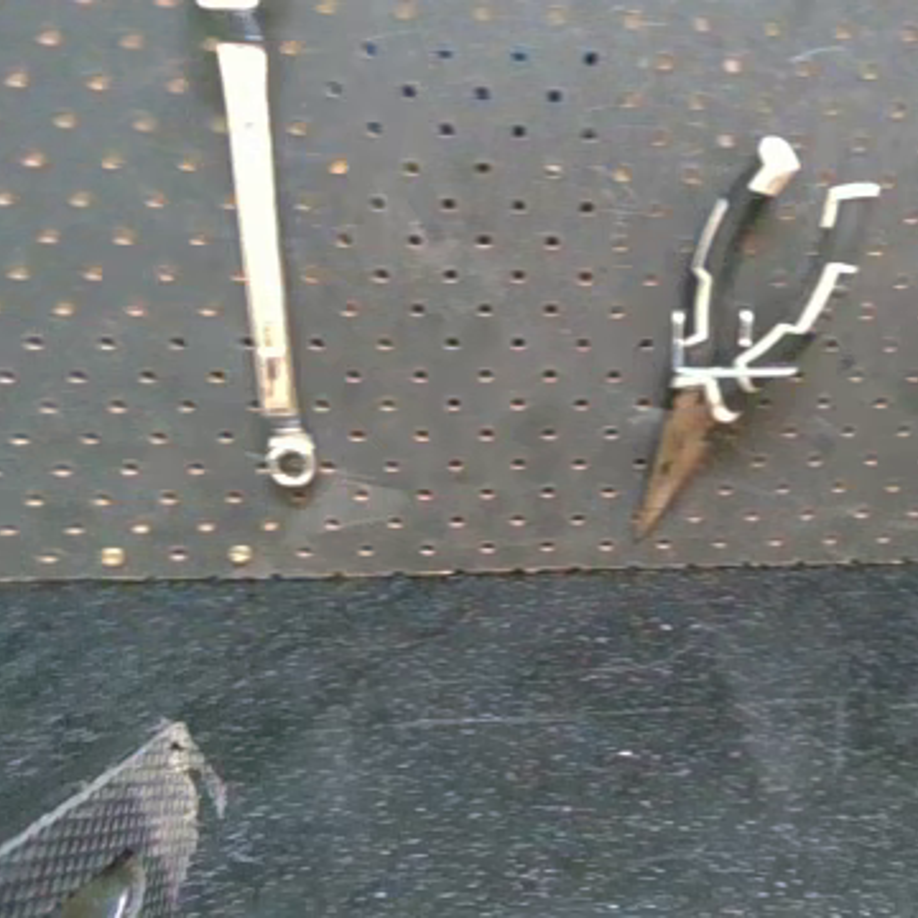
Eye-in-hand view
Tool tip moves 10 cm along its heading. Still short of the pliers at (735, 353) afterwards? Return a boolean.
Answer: true
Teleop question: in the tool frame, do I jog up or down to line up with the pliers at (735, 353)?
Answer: down
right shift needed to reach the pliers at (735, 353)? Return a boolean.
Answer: true
